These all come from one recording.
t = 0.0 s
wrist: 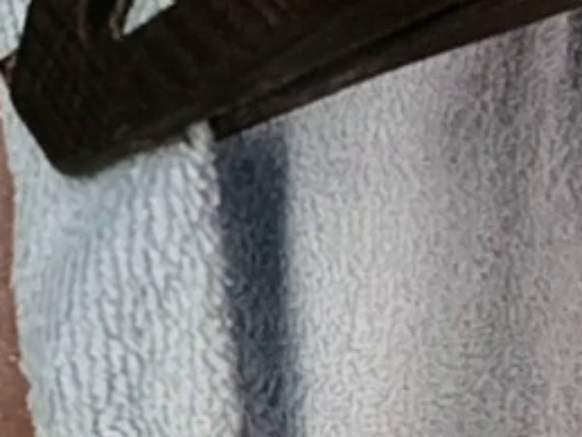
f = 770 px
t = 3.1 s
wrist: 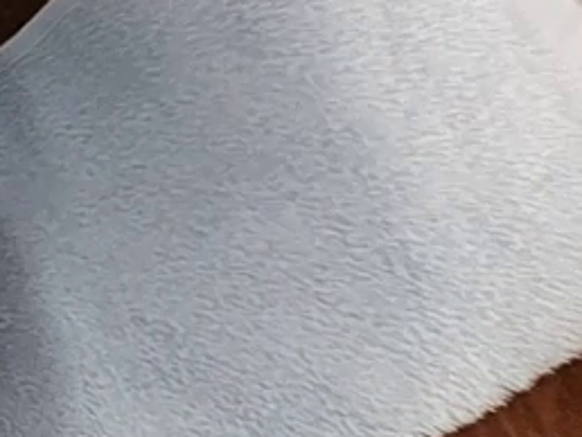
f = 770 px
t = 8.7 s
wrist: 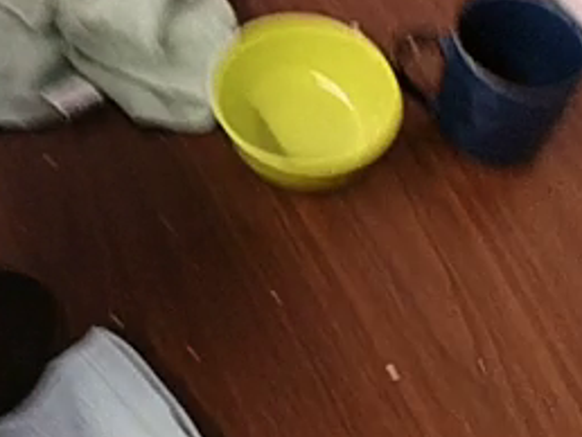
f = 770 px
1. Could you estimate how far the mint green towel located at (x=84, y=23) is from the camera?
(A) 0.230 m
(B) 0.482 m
(B)
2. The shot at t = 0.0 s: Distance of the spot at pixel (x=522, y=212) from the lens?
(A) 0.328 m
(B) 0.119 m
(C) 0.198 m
(B)
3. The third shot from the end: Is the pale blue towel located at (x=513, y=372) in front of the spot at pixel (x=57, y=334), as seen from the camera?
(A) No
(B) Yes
(A)
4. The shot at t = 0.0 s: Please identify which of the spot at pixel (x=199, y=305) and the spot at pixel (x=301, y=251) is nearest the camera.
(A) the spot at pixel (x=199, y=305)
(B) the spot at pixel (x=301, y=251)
(A)
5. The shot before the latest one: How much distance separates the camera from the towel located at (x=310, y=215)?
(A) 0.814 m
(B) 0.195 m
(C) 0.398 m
(B)
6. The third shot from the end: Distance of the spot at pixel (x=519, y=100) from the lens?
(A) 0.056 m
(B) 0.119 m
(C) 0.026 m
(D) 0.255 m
(B)
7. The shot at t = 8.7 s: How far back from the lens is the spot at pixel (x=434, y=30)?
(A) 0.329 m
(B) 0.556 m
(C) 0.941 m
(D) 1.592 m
(B)
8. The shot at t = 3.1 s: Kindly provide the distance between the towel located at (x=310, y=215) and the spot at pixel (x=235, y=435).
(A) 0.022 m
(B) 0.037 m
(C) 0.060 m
(C)
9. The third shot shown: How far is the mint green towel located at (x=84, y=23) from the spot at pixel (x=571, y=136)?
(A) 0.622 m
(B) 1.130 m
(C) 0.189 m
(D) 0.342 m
(D)
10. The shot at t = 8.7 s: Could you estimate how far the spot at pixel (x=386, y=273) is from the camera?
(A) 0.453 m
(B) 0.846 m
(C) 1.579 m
(A)
